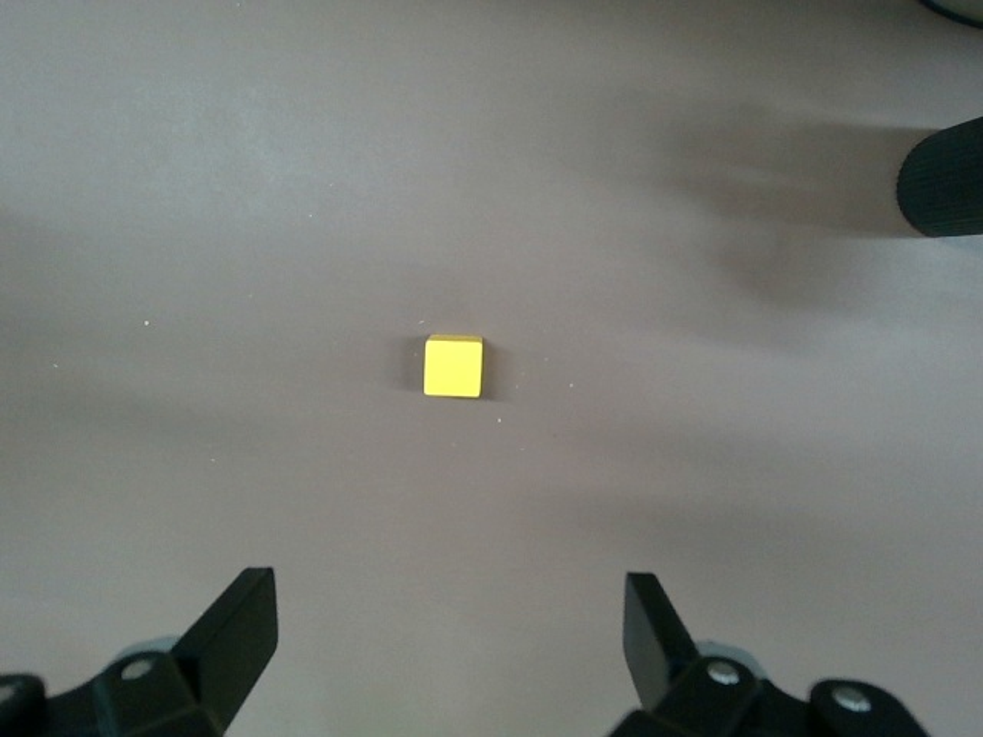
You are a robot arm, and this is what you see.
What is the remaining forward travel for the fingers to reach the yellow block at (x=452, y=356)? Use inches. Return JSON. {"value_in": 14.6}
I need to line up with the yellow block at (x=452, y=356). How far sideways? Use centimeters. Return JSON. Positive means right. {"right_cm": -2.4}
